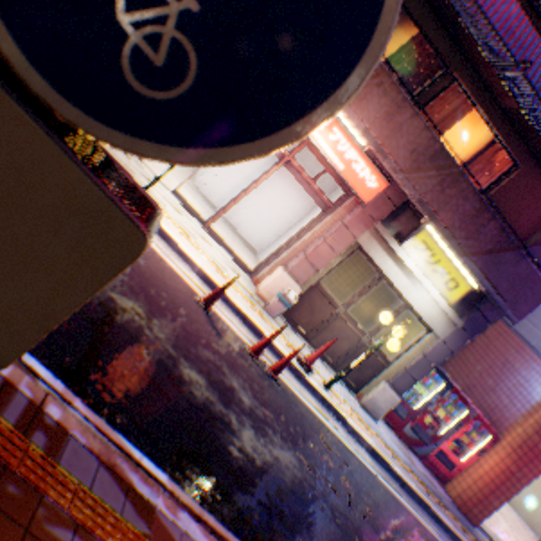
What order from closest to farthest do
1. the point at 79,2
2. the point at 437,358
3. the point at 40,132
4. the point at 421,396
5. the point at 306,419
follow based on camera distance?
the point at 79,2
the point at 40,132
the point at 306,419
the point at 437,358
the point at 421,396

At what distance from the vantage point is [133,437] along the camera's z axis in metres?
6.42

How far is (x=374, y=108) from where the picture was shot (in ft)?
37.7

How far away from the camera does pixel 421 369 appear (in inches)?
578

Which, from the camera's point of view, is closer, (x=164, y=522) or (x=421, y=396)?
(x=164, y=522)

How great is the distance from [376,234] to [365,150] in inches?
84.7

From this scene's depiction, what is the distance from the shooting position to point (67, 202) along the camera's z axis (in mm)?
797

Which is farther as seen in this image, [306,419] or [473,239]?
[473,239]

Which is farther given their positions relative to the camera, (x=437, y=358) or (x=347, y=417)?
(x=437, y=358)

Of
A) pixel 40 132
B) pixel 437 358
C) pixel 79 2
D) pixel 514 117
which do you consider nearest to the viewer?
pixel 79 2

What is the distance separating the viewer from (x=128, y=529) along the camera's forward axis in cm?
512

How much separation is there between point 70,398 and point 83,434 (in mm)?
672

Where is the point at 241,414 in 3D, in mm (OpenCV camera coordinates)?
(-375, 2081, 9075)

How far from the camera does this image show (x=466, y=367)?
19.3 metres

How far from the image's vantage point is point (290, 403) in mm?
11245

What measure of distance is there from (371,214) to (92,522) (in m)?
9.72

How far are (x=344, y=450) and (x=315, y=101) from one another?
39.4ft

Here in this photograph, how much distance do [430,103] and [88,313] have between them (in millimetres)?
9303

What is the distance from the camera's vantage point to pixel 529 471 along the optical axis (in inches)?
624

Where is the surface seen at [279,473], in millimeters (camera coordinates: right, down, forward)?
(186, 2849, 8778)

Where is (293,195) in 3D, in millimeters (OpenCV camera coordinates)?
(724, -2248, 16478)

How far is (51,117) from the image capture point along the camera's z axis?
810 millimetres

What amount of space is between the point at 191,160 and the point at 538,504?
2963cm
